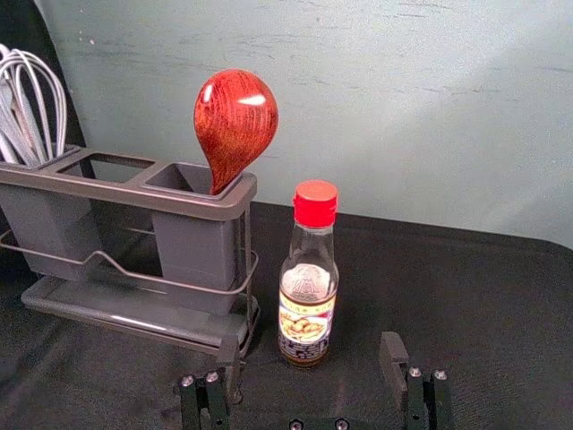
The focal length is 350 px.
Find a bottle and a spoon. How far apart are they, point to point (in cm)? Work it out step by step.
Bottle: at (309, 270), depth ≈ 25.5 cm
Spoon: at (235, 118), depth ≈ 23.8 cm
Offset across the image ≈ 11.7 cm
Depth offset = 25.5 - 23.8 = 1.7 cm
Straight-line distance = √(offset across the image² + depth offset²) = √(11.7² + 1.7²) = 11.8 cm
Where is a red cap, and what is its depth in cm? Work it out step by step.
Location: (315, 196)
Edge pixels: (315, 180), (315, 227)
Size in the image = 227 - 180 = 47 px
True size ≈ 3.4 cm
Distance from the camera = focal length × true size / size in the image = 350 × 3.4 / 47 = 25.3 cm
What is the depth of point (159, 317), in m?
0.341
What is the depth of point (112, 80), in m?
0.813
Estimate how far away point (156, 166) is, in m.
0.281
